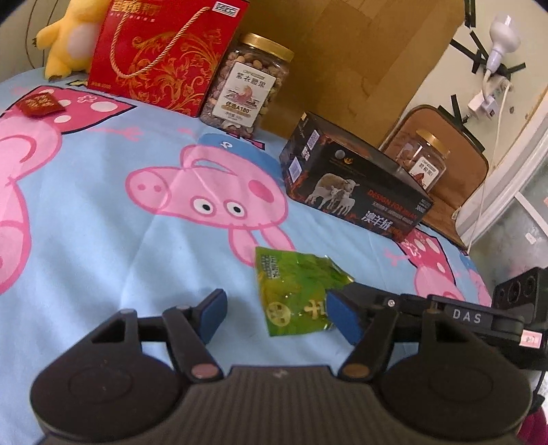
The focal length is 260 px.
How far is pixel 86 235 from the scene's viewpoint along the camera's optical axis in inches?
5.17

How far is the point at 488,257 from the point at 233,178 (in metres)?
0.736

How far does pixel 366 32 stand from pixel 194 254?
49.3 cm

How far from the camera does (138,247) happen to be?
0.149m

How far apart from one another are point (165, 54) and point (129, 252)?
29.4 cm

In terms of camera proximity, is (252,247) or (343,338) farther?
(252,247)

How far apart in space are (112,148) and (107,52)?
8.07 inches

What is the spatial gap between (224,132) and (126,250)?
253mm

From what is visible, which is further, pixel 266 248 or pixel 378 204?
pixel 378 204

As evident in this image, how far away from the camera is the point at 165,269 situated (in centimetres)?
14.9

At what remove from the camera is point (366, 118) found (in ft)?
1.597

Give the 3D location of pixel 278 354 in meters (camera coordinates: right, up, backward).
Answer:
(-0.001, -0.075, -0.148)

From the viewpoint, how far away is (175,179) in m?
0.213

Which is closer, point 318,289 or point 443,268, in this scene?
point 318,289

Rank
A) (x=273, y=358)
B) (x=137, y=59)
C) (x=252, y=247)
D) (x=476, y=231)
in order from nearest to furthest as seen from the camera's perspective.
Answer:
(x=273, y=358) < (x=252, y=247) < (x=137, y=59) < (x=476, y=231)

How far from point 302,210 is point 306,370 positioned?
22.8cm

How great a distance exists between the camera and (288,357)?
0.150 metres

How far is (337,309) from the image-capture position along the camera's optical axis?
0.403 feet

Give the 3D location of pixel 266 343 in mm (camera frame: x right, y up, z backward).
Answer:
(-9, -68, -150)

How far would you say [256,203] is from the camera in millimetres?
247

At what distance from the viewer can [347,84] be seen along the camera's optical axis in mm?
432

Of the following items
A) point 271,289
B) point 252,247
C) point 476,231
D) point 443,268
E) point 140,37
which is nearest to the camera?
point 271,289

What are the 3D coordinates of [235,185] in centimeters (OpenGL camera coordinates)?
(-4.5, 5.0, -25.1)
